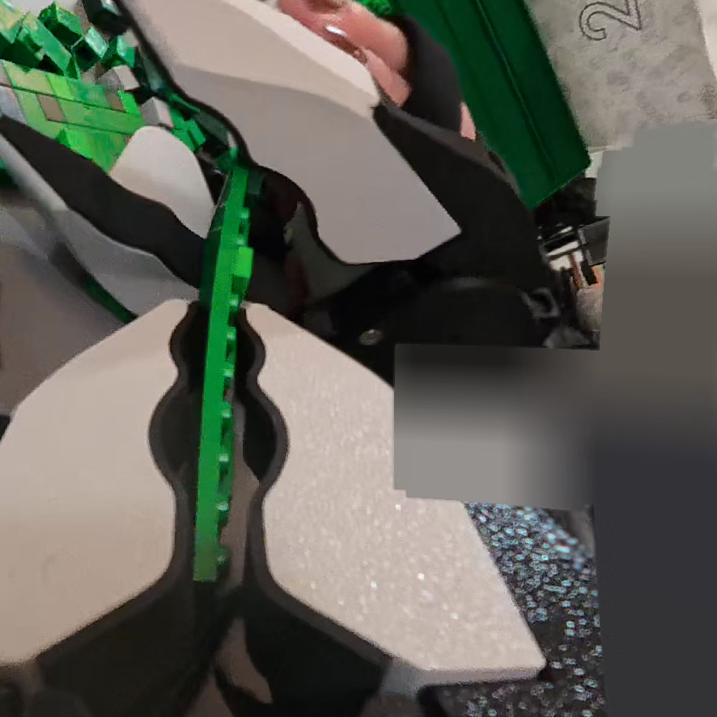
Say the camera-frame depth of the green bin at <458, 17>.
530 millimetres

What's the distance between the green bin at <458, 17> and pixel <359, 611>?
548 millimetres

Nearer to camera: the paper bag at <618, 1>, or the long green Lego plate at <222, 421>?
the long green Lego plate

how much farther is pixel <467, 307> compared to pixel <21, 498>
103 millimetres

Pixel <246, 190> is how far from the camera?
141 millimetres

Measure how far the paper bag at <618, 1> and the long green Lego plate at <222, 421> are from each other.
492 millimetres

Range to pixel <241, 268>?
126 millimetres

